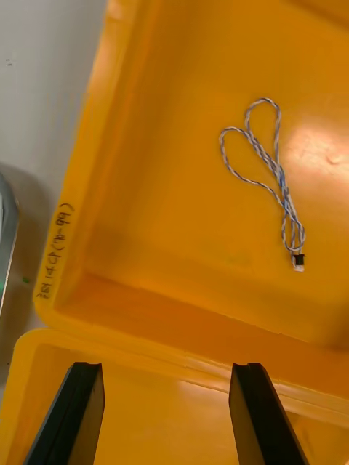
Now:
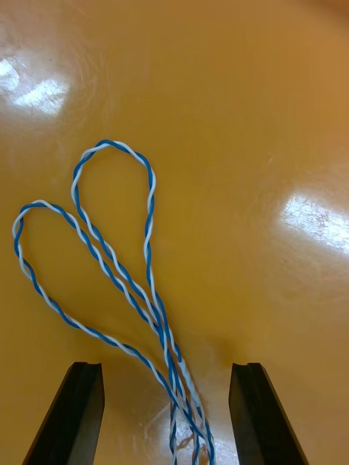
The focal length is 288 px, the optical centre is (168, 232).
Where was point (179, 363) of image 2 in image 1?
[287, 195]
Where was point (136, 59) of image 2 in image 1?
[275, 62]
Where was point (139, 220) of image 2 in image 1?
[274, 132]
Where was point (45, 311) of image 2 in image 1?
[232, 176]
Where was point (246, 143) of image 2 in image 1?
[319, 95]
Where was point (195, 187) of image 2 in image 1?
[297, 115]
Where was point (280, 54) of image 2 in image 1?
[334, 54]
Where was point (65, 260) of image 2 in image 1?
[242, 152]
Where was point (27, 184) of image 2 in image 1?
[228, 120]
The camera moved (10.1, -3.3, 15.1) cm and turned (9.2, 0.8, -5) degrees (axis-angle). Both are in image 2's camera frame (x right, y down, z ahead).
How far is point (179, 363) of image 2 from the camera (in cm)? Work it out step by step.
In image 1: (287, 195)
Lens distortion: small
Corrected for the turn = (287, 195) rotated by (-9.2, -0.8, 5) degrees = (282, 252)
Disparity in y = 252 - 363 = -111 px
Pixels from centre = 252 - 232 = 20 px
Depth = (focal length × move down - pixels from centre × move ahead) / disparity = (288 × (-3.3) - 20 × 15.1) / (-111) = (-950.4 - 302) / (-111) = -1252.4 / (-111) = 11.3 cm
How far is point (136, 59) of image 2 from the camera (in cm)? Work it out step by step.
In image 1: (275, 62)
Lens distortion: small
Corrected for the turn = (275, 62) rotated by (-9.2, -0.8, 5) degrees = (274, 129)
Disparity in x = 274 - 136 = 138 px
Pixels from centre = 274 - 168 = 106 px
Depth = (focal length × move right - pixels from centre × move ahead) / disparity = (288 × 10.1 - 106 × 15.1) / 138 = (2908.8 - 1600.6) / 138 = 1308.2 / 138 = 9.5 cm
